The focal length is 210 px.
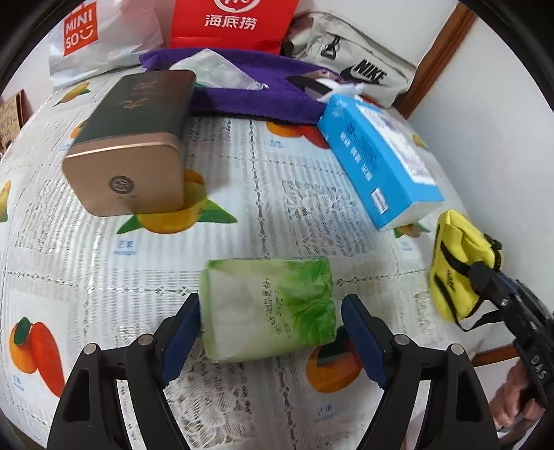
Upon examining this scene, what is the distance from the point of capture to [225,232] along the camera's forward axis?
145mm

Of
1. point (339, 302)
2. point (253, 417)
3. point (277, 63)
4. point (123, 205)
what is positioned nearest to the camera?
point (253, 417)

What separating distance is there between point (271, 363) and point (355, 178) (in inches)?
7.30

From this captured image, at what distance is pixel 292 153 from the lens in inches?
8.06

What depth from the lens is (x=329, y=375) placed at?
0.12m

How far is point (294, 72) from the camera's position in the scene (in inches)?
12.50

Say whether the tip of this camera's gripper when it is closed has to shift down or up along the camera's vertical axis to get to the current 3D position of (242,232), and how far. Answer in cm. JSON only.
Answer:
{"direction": "up", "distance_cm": 4.0}

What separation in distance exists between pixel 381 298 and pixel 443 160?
615 millimetres

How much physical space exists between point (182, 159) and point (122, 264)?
0.253 ft

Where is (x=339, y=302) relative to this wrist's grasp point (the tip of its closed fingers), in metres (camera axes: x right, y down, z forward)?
(0.049, 0.011, 0.015)

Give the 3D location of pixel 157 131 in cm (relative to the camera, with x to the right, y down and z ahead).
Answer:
(-6.2, -5.9, 9.1)

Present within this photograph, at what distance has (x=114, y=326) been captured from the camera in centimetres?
9.3

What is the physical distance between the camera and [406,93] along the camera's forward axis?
0.50 meters

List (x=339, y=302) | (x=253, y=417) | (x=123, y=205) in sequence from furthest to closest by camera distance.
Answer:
(x=339, y=302) → (x=123, y=205) → (x=253, y=417)

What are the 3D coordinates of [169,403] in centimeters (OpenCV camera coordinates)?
(-5.9, 9.2, 8.3)

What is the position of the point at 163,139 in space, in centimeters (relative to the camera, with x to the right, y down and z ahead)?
(-5.7, -5.2, 9.0)

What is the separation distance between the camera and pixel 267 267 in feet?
0.36

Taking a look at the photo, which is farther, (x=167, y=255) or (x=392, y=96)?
(x=392, y=96)

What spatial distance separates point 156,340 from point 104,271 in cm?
7.5

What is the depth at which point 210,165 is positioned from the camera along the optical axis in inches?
6.64

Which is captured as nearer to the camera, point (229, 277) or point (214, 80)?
point (229, 277)

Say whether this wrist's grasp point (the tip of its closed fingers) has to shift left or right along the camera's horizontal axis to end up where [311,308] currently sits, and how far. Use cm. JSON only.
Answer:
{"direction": "right", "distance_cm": 2.1}

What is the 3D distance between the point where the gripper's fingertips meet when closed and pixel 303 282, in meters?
0.03

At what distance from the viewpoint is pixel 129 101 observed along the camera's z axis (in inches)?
3.78

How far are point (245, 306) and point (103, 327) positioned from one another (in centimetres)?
9.2

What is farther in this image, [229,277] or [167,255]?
[167,255]

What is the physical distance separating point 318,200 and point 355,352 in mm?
131
